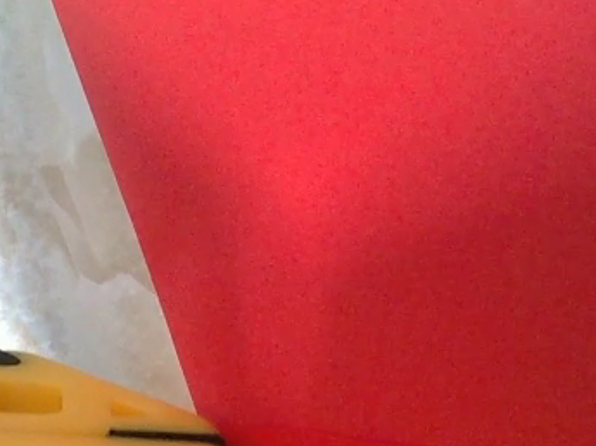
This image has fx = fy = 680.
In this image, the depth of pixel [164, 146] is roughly 9.7 centimetres.
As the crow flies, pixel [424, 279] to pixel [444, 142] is 1.4 centimetres.
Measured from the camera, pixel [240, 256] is 9.0 centimetres away.
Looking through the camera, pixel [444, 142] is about 6.4 centimetres away.
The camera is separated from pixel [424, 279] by 6.9 centimetres.
